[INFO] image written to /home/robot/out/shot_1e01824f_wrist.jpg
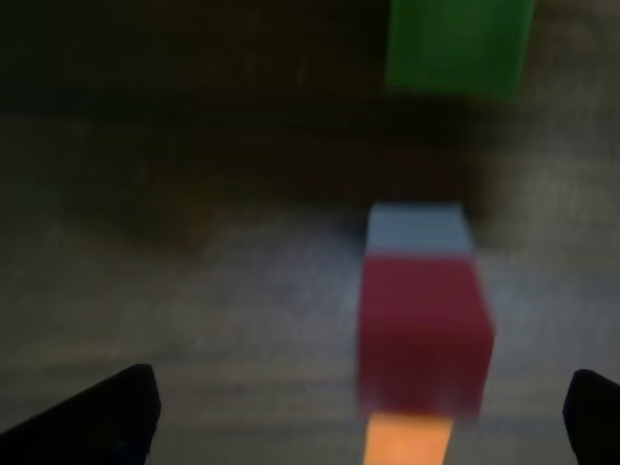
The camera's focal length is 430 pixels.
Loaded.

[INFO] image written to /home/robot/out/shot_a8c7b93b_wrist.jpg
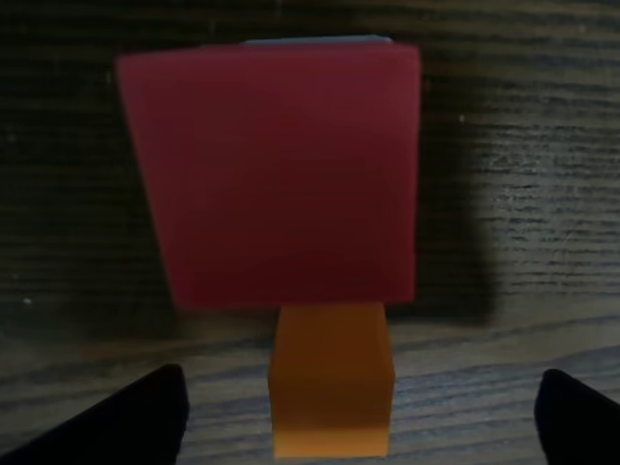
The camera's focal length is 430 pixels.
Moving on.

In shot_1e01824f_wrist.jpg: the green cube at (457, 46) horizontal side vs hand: right
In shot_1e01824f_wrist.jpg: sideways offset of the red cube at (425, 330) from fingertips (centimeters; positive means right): 1.3
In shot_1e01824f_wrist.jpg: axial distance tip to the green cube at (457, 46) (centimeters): 1.8
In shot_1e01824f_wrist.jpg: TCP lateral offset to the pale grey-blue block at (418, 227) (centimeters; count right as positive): 1.4
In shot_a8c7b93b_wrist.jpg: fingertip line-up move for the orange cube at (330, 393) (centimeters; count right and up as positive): (-0.5, 1.0)
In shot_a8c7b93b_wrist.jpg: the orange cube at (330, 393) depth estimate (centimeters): 8.4
